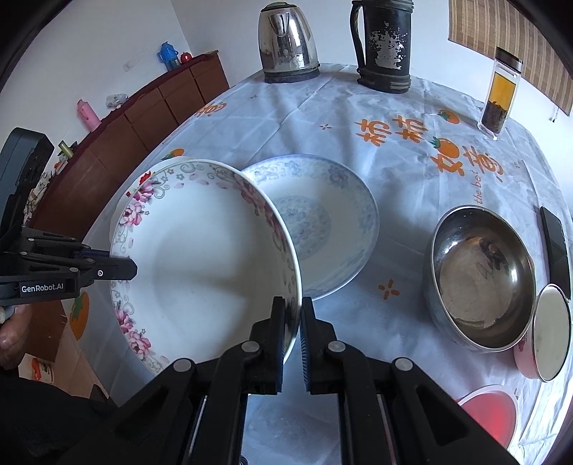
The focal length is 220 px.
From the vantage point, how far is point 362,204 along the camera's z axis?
20.6 cm

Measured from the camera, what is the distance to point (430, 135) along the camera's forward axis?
281 millimetres

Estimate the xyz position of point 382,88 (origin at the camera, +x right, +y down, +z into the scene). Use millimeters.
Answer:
(213, -360, 370)

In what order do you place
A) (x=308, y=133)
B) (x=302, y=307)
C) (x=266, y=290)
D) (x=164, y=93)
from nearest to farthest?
1. (x=302, y=307)
2. (x=266, y=290)
3. (x=308, y=133)
4. (x=164, y=93)

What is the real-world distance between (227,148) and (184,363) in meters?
0.34

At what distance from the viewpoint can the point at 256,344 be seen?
7.7 centimetres

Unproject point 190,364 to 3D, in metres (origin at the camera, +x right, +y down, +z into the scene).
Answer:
(-0.035, 0.043, 0.065)

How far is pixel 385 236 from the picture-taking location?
0.686ft

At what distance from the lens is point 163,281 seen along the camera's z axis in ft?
0.53

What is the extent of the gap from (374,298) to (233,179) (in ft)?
0.50

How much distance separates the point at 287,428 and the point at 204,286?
140 mm

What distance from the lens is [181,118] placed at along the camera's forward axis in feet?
5.46

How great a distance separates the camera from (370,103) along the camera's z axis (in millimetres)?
349

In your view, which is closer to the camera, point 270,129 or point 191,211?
point 191,211

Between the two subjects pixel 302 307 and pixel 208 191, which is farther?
pixel 208 191

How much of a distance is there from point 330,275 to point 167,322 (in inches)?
5.71

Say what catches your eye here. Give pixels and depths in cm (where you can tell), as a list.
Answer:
- blue-patterned plate (322, 222): 22.4 cm
- wooden cabinet (143, 118): 133.3 cm
- kettle (287, 43)
- dark phone (555, 247)
- steel bowl (480, 275)
- dark jug (385, 47)

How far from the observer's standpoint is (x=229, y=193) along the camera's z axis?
14.5cm
